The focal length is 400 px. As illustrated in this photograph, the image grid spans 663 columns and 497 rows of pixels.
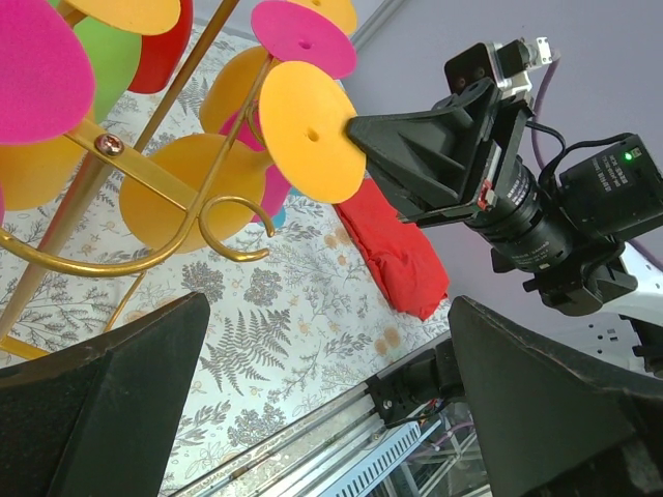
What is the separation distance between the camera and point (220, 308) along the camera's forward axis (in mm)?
524

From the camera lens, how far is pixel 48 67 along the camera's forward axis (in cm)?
13.7

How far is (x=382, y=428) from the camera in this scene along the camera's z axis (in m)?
0.614

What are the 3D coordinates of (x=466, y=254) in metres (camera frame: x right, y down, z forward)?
(0.306, 0.000, 0.926)

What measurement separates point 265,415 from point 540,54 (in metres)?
0.471

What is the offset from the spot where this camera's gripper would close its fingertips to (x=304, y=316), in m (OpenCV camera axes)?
(-0.041, 0.075, 0.459)

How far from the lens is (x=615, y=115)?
2.311ft

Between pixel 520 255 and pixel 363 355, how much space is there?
0.393 metres

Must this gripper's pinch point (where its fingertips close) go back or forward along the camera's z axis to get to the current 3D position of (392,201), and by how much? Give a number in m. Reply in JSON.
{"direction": "forward", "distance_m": 0.118}

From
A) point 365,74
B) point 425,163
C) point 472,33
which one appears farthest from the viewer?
point 365,74

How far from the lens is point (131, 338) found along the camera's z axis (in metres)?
0.100

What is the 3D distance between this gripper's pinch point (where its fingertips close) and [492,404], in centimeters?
6.5

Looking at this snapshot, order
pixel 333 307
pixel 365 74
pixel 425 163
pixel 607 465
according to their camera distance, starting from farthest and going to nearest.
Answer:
pixel 365 74, pixel 333 307, pixel 425 163, pixel 607 465

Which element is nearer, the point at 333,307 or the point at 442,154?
the point at 442,154

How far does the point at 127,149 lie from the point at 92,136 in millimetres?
14

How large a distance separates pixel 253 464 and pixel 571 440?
1.522ft

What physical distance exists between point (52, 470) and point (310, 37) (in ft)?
0.884

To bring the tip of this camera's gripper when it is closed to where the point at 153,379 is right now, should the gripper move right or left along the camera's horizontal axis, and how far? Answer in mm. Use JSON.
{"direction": "left", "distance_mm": 45}

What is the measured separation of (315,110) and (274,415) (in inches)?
16.34

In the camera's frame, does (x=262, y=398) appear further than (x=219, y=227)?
Yes

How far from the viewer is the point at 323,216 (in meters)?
0.737

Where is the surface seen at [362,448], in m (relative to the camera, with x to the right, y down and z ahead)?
(0.040, 0.279, 0.573)

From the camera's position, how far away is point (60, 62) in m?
0.142

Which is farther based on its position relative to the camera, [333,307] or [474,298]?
[474,298]

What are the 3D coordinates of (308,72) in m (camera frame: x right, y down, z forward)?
(-0.013, -0.093, 0.207)

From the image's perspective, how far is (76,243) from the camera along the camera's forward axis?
0.442m

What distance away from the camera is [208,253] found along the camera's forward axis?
1.794 ft
